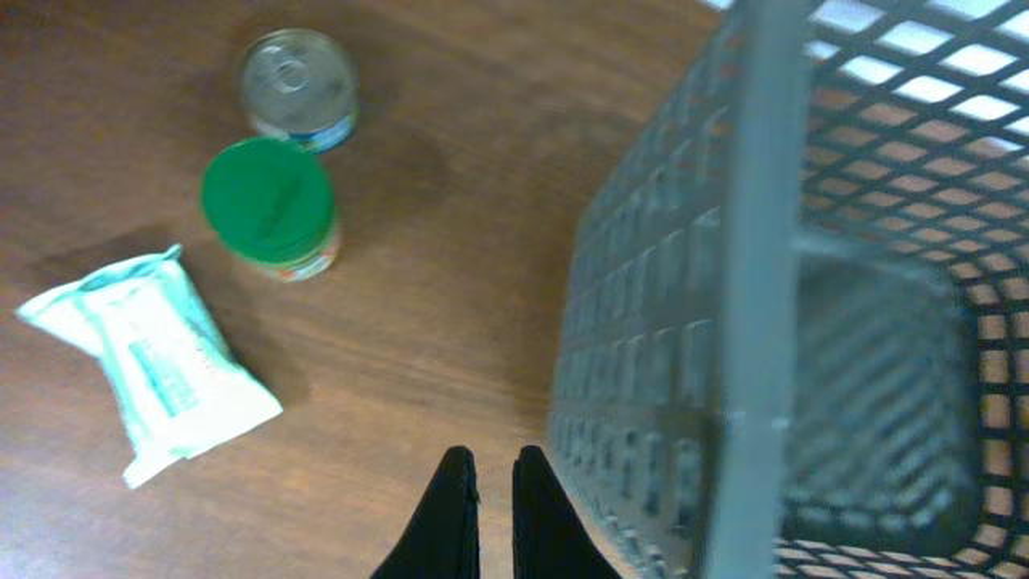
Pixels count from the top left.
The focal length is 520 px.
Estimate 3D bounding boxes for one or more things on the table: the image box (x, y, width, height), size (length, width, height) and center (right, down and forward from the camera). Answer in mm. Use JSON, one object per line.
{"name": "green lid jar", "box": [201, 138, 140, 143], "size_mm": [70, 62, 85], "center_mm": [-141, -40, 321]}

